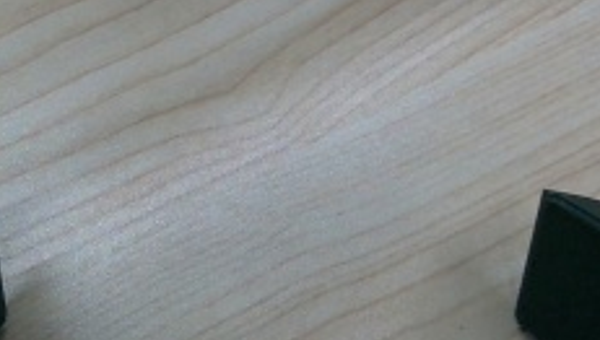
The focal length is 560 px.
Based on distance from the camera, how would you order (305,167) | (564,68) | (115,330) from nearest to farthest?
(115,330), (305,167), (564,68)

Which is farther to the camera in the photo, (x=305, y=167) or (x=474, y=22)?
(x=474, y=22)

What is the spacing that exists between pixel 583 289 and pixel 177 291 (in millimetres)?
60

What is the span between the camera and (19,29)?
113 mm

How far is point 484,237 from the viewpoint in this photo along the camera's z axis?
0.109 meters

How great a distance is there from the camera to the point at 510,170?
0.117 metres

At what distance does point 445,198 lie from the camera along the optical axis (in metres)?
0.111

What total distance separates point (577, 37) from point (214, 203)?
0.297 feet

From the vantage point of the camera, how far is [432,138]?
117mm

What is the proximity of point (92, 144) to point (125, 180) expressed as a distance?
0.034 feet

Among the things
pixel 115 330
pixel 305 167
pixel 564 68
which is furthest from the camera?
pixel 564 68

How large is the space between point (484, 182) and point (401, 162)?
0.053 feet

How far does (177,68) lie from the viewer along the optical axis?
115mm

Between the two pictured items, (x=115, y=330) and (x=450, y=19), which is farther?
(x=450, y=19)

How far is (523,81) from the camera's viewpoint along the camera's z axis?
0.421ft

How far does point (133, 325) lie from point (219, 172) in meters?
0.032

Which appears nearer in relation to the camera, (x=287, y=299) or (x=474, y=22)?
(x=287, y=299)

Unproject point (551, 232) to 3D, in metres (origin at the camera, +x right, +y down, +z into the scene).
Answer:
(0.036, 0.009, 0.087)

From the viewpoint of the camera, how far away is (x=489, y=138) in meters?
0.120

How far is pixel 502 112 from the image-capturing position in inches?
4.86

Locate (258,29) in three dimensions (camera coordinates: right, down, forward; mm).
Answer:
(-9, -30, 123)

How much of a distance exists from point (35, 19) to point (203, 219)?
0.192ft

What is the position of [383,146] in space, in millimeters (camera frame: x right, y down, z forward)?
(16, -4, 114)
